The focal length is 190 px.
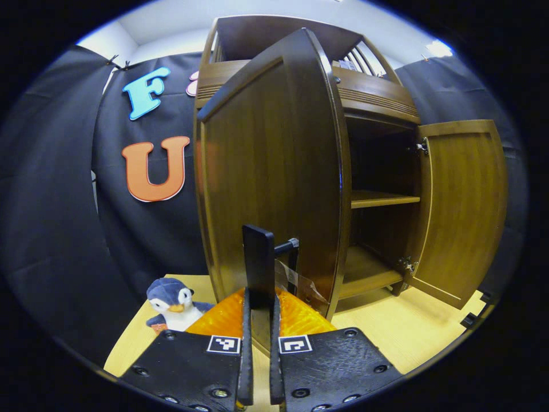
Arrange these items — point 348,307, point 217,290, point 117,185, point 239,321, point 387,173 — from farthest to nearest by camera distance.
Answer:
1. point 117,185
2. point 387,173
3. point 348,307
4. point 217,290
5. point 239,321

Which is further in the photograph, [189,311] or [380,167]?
[380,167]

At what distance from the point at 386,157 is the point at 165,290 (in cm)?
70.1

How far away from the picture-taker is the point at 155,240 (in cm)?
64.1

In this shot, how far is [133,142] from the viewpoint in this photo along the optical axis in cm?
56.8

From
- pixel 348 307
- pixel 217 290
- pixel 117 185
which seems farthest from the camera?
pixel 117 185

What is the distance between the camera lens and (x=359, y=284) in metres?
0.439

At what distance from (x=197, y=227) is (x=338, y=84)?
2.308ft

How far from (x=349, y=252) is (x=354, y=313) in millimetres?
301

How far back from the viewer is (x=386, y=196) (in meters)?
0.399

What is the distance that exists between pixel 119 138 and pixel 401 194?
1.089 metres

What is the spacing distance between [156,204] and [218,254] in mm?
495

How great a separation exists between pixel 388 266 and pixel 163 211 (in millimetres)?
860

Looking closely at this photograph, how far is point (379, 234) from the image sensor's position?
56.2cm

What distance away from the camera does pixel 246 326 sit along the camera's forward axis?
0.080 m

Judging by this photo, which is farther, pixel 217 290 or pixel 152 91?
pixel 152 91

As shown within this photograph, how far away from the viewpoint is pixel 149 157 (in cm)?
59.8

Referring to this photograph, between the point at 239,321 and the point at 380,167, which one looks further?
the point at 380,167

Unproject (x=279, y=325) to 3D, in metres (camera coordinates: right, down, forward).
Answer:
(0.004, 0.074, 0.080)

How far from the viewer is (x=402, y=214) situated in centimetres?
43.8

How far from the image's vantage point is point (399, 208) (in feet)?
1.482

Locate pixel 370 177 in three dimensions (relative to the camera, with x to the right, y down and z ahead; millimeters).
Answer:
(350, -117, 595)

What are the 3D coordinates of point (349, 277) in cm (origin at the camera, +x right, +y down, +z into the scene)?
(22.9, 24.4, 48.3)
